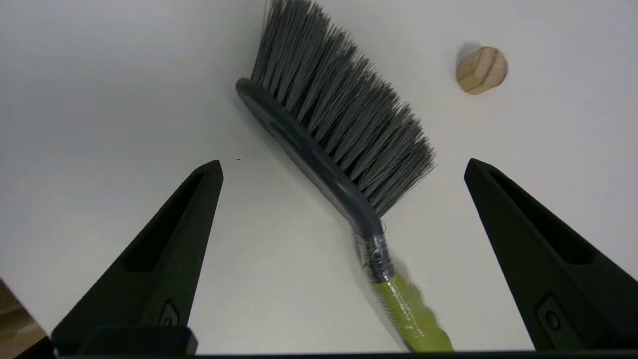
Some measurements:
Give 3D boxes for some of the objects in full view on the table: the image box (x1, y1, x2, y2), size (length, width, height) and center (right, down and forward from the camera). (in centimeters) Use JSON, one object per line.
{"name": "wooden block", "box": [456, 47, 508, 95], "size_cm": [3.2, 3.1, 2.2], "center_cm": [13.0, -8.7, 25.7]}

